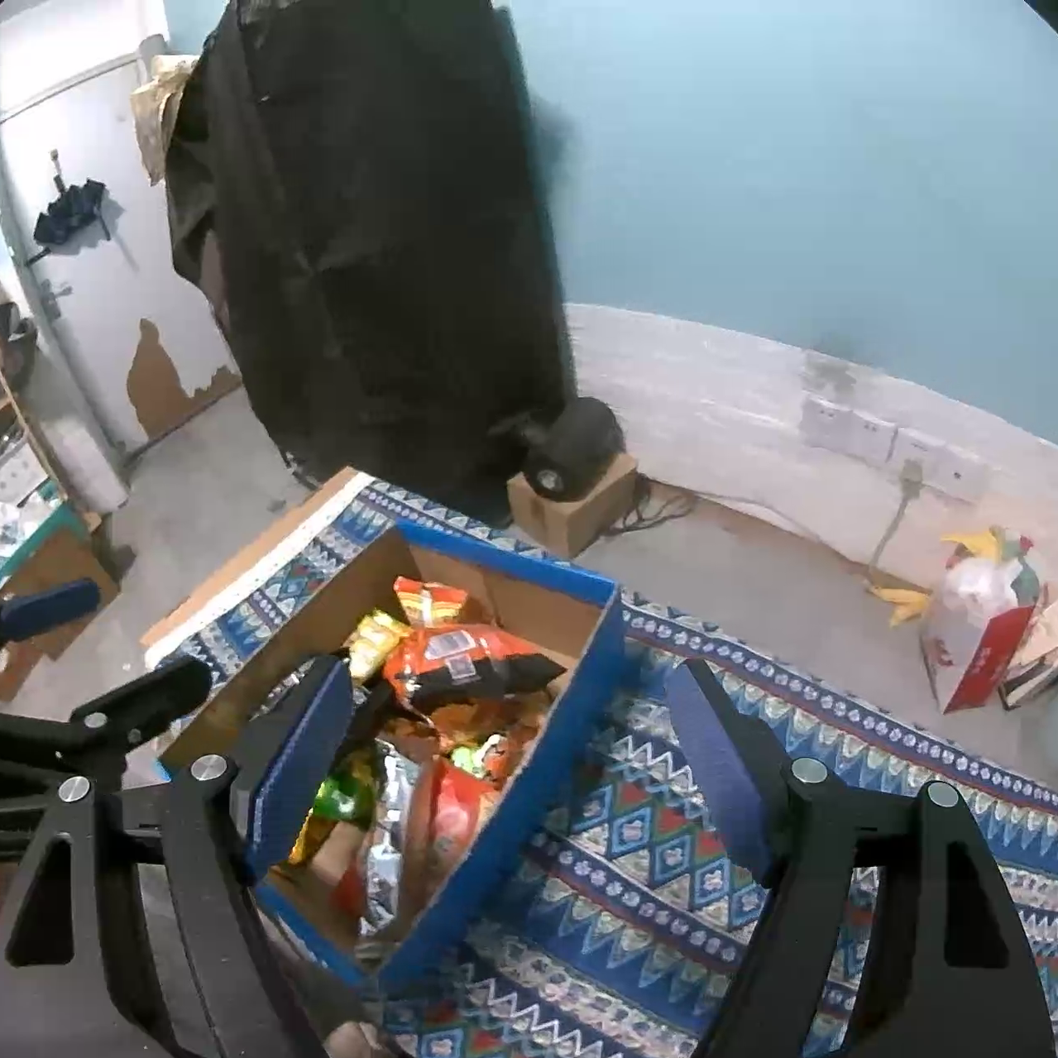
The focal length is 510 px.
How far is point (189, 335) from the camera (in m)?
2.00
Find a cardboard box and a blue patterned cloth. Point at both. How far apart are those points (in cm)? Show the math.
Cardboard box: pixel (563, 528), depth ≈ 98.1 cm
Blue patterned cloth: pixel (605, 957), depth ≈ 24.5 cm
Gap in the image plane ≈ 29.2 cm
Depth gap = 98.1 − 24.5 = 73.6 cm
Straight-line distance = √(gap in the image plane² + depth gap²) = √(29.2² + 73.6²) = 79.2 cm
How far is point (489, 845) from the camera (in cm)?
24.5
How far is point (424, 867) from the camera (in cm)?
26.4
